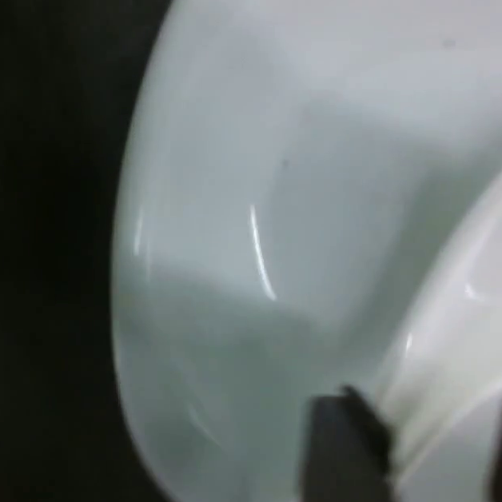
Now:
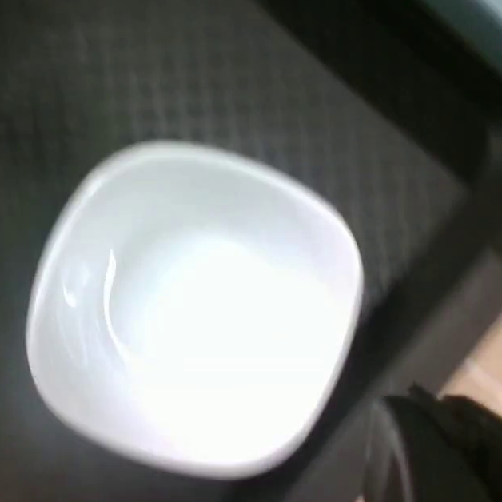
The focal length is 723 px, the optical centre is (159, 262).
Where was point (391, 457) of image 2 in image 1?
on the gripper
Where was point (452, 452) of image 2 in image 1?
on the gripper
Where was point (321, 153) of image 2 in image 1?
out of view
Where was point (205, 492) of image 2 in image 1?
out of view
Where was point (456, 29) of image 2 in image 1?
out of view
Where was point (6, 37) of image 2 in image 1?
out of view
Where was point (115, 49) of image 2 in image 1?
out of view
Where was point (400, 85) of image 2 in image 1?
out of view
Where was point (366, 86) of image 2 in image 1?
out of view
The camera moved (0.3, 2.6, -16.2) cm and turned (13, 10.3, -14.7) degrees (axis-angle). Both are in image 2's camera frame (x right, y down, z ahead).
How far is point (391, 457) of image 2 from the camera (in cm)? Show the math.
In image 1: it moves with the camera, so can't triangulate
Estimated depth ≈ 9.1 cm
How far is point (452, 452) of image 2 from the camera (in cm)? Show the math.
In image 1: it moves with the camera, so can't triangulate
Estimated depth ≈ 9.0 cm
